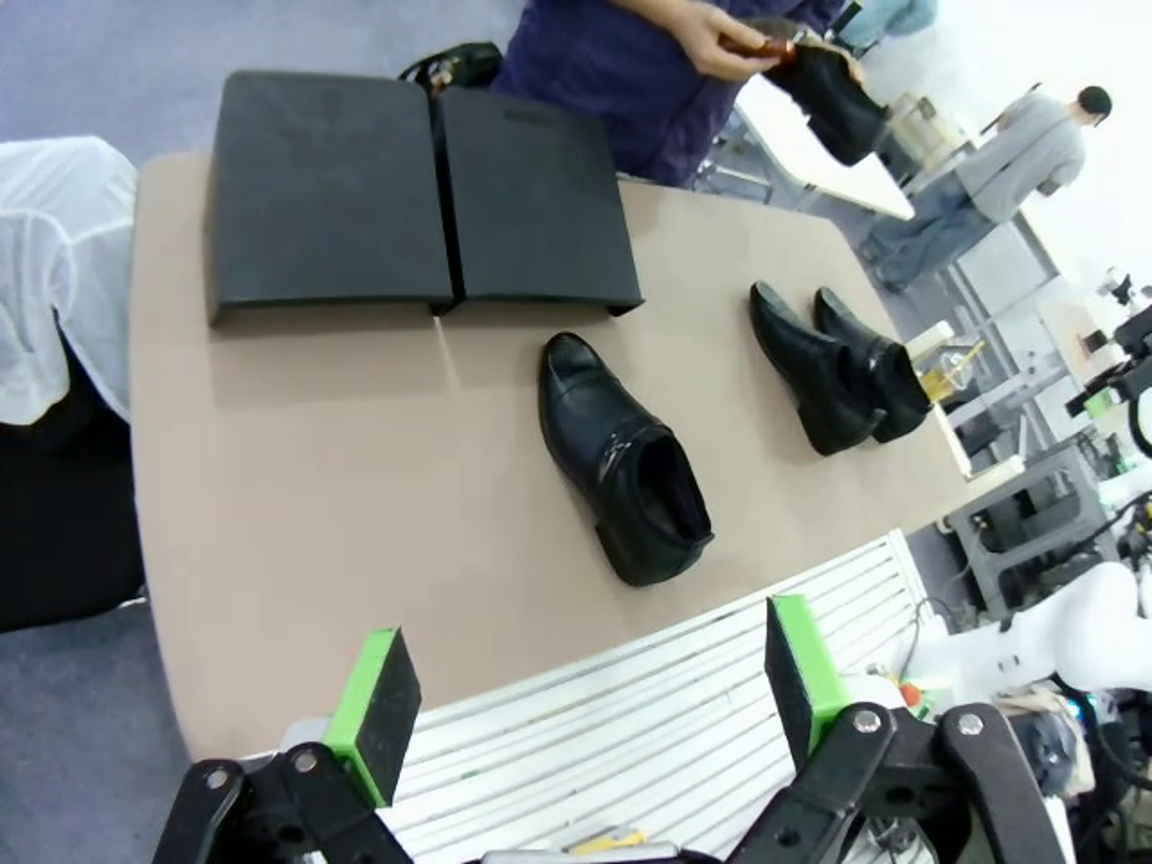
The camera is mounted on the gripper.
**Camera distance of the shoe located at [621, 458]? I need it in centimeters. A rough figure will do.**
roughly 57 cm

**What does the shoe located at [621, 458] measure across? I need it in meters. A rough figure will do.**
roughly 0.11 m

